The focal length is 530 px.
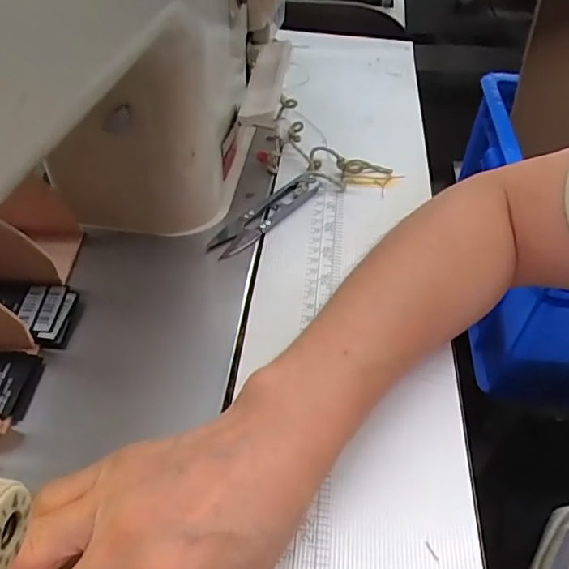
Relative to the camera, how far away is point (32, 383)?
0.27m

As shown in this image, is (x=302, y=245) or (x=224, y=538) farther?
(x=302, y=245)

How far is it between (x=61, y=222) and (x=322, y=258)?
17.1 cm

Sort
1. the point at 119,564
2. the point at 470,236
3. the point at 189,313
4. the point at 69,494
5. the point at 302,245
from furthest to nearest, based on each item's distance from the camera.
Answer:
the point at 302,245
the point at 189,313
the point at 470,236
the point at 69,494
the point at 119,564

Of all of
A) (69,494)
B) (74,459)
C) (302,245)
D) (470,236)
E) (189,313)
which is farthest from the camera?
(302,245)

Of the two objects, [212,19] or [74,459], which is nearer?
[74,459]

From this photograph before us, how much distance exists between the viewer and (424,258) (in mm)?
282

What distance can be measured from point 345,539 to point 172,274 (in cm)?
18.3

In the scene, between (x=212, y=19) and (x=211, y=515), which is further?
(x=212, y=19)

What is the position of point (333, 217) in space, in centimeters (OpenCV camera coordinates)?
(3.5, -4.8, 37.6)

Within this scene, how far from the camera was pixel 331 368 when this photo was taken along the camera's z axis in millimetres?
230

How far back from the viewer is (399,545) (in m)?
0.23

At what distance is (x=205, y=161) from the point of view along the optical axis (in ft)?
1.22

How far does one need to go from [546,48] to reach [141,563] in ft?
2.39

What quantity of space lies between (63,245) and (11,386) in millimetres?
103

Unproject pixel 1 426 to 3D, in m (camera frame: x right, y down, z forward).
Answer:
(-0.136, 0.068, 0.252)

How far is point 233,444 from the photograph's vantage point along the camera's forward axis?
0.20 meters

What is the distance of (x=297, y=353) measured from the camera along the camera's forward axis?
237 mm

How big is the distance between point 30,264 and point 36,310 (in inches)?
1.08

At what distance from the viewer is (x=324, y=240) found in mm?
360

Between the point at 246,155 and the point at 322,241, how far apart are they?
0.11 m

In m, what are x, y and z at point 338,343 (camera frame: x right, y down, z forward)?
(0.025, 0.027, 0.241)

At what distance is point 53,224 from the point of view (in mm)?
340
